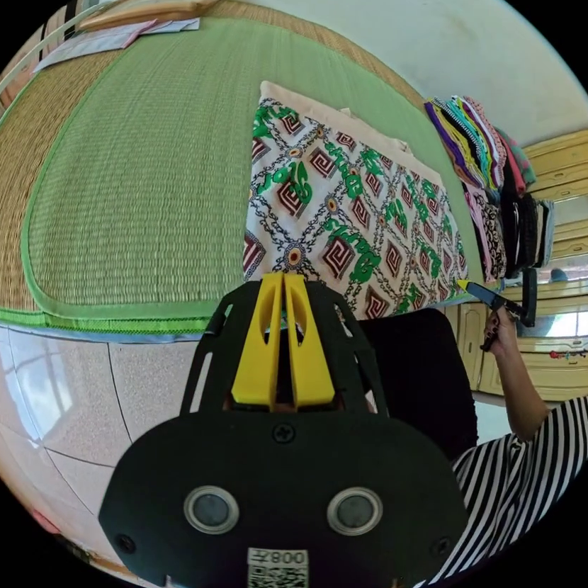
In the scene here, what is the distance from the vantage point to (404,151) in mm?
401

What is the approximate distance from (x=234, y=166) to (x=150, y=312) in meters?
0.212

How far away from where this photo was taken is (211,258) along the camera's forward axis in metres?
0.212

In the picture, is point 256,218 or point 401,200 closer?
point 256,218

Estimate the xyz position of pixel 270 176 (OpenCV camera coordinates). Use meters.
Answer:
(-0.029, -0.152, 0.233)

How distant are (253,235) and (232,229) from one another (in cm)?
3.1

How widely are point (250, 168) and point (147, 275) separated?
19.2cm

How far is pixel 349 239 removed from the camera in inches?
11.03

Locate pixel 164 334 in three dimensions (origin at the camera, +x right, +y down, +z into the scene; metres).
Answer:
(-0.142, 0.047, 0.191)

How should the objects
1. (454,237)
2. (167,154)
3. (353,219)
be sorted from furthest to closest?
1. (454,237)
2. (353,219)
3. (167,154)

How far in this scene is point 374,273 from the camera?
0.301 metres

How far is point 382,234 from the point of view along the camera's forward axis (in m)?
0.321

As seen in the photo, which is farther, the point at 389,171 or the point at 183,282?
the point at 389,171

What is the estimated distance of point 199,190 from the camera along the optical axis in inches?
8.17

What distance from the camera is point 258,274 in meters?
0.217

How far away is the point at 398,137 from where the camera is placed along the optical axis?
0.413m

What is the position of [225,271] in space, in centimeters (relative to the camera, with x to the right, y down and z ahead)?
(-7.8, -2.5, 21.8)

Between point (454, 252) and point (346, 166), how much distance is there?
0.417 meters

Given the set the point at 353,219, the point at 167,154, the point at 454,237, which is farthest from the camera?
the point at 454,237

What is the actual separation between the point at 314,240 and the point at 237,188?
0.122 metres

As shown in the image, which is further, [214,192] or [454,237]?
[454,237]

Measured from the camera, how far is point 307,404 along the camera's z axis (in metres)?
0.064

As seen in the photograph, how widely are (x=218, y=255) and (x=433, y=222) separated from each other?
51.5 cm
